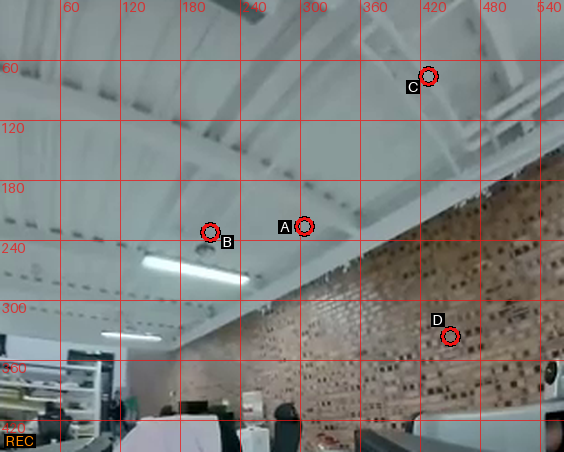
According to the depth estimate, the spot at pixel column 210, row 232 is 2.81 m from the camera.
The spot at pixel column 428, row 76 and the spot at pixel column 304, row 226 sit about 1.91 m from each other.
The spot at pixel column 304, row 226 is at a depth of 3.06 m.
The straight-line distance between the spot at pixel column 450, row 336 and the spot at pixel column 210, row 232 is 2.40 m.
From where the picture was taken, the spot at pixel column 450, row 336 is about 1.84 m away.
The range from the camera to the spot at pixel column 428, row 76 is 1.47 m.
